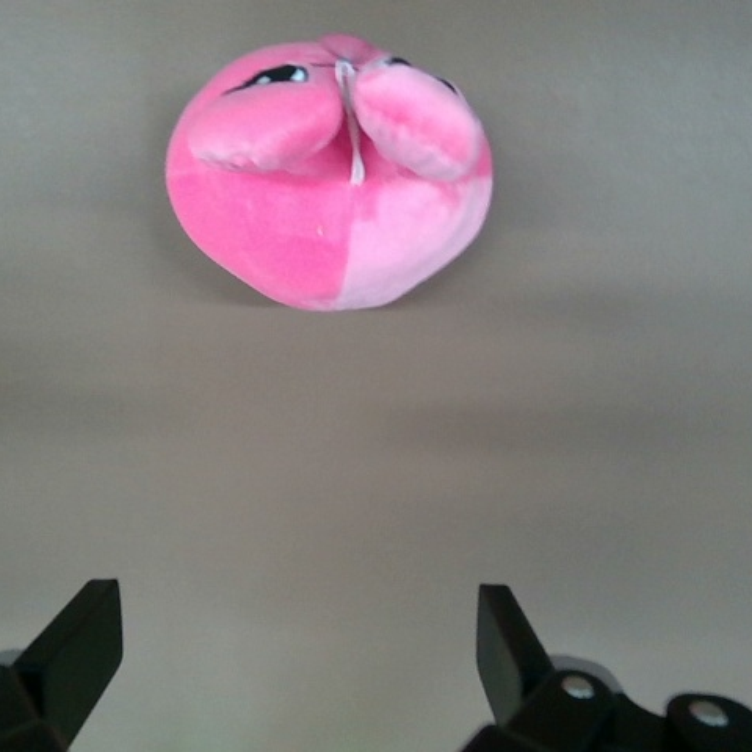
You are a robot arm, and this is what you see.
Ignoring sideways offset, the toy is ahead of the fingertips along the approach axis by 12 cm.
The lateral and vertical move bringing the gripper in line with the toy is 0 cm right and 13 cm up.
